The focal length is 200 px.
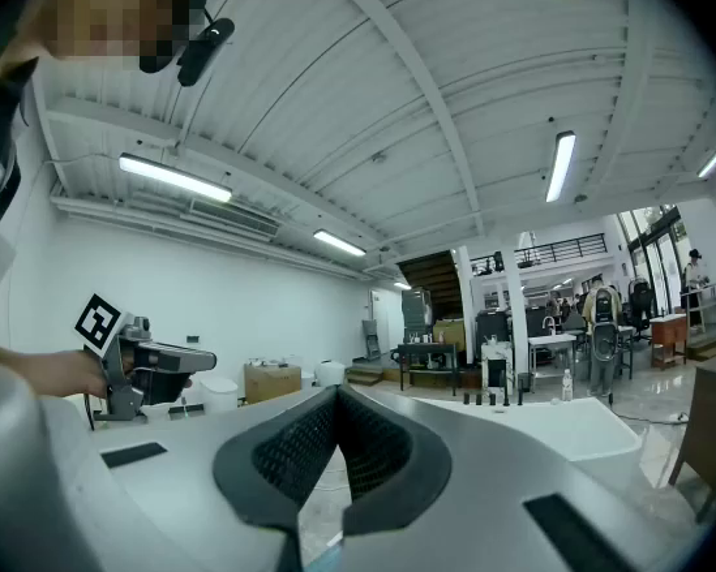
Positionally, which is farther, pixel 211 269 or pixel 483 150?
pixel 211 269

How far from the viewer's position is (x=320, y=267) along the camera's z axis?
13.024 feet

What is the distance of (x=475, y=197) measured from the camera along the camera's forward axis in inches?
87.89

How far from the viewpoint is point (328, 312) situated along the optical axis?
448.0 cm

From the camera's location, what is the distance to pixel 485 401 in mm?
2399

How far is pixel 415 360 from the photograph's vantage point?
3.839 m

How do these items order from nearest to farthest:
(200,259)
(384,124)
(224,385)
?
(384,124) < (224,385) < (200,259)

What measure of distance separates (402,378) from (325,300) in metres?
2.362

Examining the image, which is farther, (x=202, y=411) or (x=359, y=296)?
(x=359, y=296)

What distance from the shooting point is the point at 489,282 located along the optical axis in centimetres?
776.7

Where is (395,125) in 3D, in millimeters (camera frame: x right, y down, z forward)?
(361, -1443, 1494)

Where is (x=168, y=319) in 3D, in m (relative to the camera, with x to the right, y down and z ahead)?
(-2.585, 0.452, 1.993)

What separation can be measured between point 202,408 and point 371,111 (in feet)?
13.429

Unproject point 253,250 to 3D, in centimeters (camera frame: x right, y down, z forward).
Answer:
(-168.8, -58.6, 291.9)

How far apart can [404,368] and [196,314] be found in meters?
3.792

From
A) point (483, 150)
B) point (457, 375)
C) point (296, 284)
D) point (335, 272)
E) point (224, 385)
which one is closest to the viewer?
point (483, 150)

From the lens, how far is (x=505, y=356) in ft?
8.068

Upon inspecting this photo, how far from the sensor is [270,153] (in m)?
1.652

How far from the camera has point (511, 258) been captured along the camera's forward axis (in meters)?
2.985

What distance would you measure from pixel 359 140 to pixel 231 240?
86.98 inches

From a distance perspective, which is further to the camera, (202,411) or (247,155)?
(202,411)

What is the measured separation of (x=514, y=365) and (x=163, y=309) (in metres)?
5.380

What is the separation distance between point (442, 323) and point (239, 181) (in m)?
4.104
